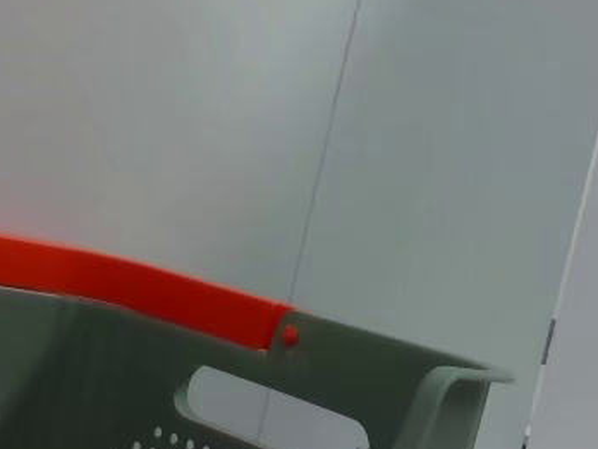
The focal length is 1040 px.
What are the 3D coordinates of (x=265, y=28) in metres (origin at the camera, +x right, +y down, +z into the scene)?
(-0.020, -0.114, 0.612)

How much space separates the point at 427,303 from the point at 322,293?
0.438 feet

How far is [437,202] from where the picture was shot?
0.787m

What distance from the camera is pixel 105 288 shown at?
0.512 m

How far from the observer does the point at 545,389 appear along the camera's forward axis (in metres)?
0.965

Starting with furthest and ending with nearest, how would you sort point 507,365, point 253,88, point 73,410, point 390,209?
point 507,365 > point 390,209 > point 253,88 > point 73,410

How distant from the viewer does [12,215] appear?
50.3 centimetres

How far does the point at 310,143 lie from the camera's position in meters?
0.661

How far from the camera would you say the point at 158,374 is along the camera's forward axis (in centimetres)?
49.5

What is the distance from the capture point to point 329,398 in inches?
17.22

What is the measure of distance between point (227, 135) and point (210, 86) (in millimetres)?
32

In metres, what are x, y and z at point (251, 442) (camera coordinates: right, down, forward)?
(-0.021, 0.098, 0.463)

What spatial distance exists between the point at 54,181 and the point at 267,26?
169mm

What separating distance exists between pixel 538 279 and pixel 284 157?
0.379 meters

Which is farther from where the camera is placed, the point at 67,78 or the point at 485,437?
the point at 485,437

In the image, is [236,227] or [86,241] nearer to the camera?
[86,241]

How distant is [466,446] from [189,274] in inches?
11.07

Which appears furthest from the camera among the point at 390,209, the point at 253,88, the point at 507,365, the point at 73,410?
the point at 507,365

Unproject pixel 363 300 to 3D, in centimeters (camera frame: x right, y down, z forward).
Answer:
(4.5, 5.3, 73.6)

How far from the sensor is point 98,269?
0.512 m

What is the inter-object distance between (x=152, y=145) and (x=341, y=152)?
6.44 inches

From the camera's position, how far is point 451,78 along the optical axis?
0.768 m
